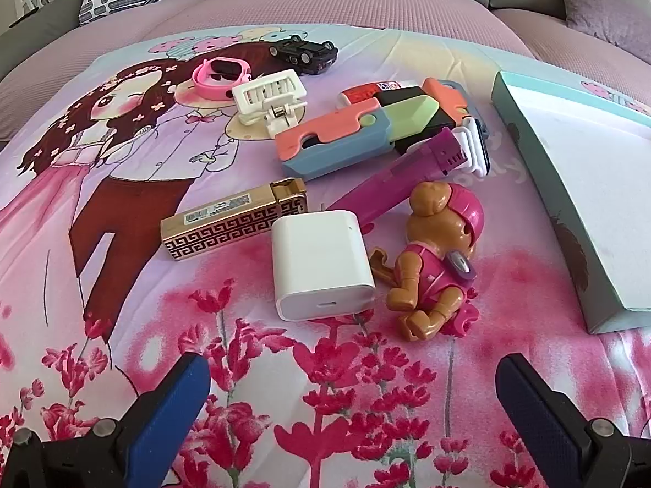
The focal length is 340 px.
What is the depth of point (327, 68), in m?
0.279
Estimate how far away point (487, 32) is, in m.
0.432
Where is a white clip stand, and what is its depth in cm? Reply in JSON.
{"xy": [271, 97], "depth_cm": 22.0}
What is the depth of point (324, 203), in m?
0.188
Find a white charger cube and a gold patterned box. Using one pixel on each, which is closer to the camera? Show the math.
White charger cube: pixel (323, 276), depth ≈ 13.5 cm
Gold patterned box: pixel (201, 229), depth ≈ 15.7 cm
Compare the depths: 13.5 < 15.7
Answer: white charger cube
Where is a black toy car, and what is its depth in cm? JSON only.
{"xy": [311, 58], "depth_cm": 25.6}
